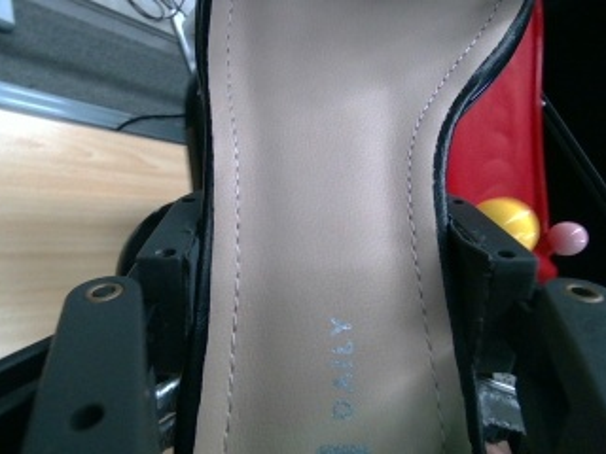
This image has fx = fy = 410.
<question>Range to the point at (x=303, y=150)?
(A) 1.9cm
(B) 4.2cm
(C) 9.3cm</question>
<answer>C</answer>
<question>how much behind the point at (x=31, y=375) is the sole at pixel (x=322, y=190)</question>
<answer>2.4cm.</answer>
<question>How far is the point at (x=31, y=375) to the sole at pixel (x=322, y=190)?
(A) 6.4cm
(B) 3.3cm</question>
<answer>A</answer>
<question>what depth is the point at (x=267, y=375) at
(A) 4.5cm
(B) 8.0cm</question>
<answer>B</answer>
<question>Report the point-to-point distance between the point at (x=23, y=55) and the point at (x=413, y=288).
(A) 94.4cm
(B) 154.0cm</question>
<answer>B</answer>
